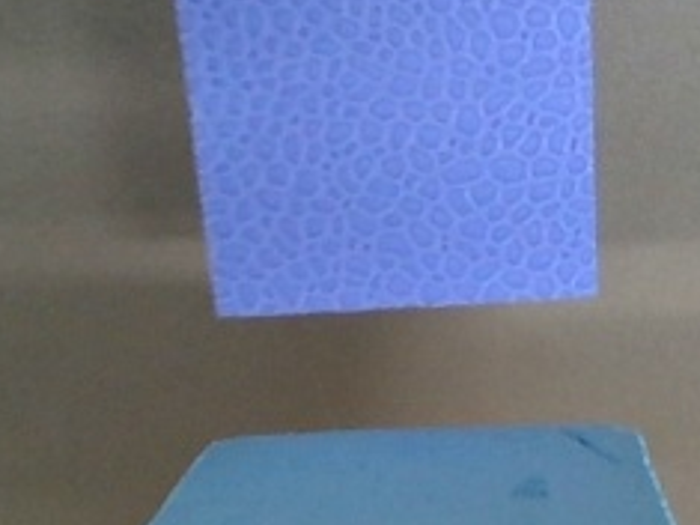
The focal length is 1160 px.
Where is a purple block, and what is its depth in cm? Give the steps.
Location: (385, 52)
Endpoints: (192, 115), (591, 94)
Size in the image = sqrt((591 - 192)^2 + (115 - 94)^2) = 400 px
Physical size ≈ 5.7 cm
Distance = focal length * physical size / size in the image = 1160 * 5.7 / 400 = 16.5 cm
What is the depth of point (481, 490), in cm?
13.6
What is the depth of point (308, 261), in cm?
17.2
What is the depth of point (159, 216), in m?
0.230
